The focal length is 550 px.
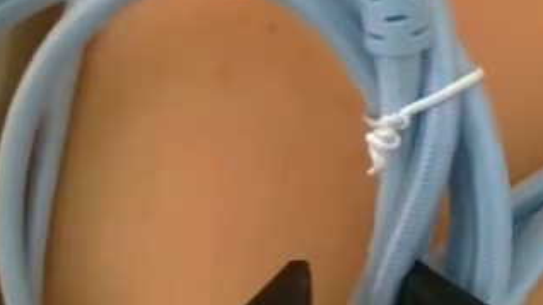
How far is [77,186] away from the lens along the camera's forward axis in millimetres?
140

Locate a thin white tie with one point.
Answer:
[383, 137]

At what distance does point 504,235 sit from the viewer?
95mm

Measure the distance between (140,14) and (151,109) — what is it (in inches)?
0.91

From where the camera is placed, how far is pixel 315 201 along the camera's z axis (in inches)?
5.13

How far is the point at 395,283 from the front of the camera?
9.3 centimetres

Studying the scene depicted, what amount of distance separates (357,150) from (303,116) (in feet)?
0.049

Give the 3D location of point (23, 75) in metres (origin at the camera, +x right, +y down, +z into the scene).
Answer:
(-0.060, -0.018, 0.137)

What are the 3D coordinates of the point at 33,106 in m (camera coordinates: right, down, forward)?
(-0.054, -0.010, 0.127)

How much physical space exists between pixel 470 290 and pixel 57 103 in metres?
0.101

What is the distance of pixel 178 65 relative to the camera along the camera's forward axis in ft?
0.445

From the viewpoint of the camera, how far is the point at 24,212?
0.135m

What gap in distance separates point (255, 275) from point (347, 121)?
43mm

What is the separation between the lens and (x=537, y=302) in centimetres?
11.9

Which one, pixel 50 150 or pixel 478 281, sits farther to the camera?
pixel 50 150

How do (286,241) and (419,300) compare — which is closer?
(419,300)

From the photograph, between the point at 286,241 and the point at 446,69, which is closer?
the point at 446,69

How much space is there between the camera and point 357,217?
0.128 m
